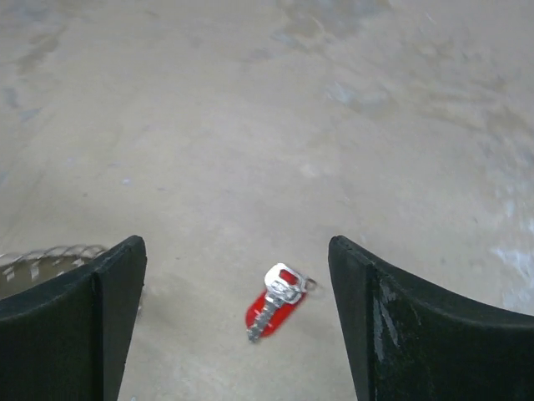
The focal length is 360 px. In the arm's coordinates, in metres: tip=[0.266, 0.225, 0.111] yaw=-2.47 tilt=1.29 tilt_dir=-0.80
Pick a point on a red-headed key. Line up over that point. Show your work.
Red-headed key: at (279, 300)
Where the gripper would land: (287, 281)
Offset right in the image ≈ -0.005 m
Offset up in the image ≈ -0.011 m
Image right, in the arm's axes = (cos(yaw), sin(yaw)) = (cos(-2.47), sin(-2.47)) = (-0.783, -0.622)
Image up, in the arm's axes = (-sin(yaw), cos(yaw)) = (0.622, -0.783)
Move = offset right × image right + offset up × image up = -0.005 × (-0.783, -0.622) + (-0.011) × (0.622, -0.783) = (-0.003, 0.012) m
New position = tip + move = (0.266, 0.225) + (-0.003, 0.012) = (0.263, 0.237) m
Distance to move = √((-0.003)² + 0.012²) = 0.012 m
Lined up to begin with (within 0.02 m)? 0.012 < 0.02, so yes
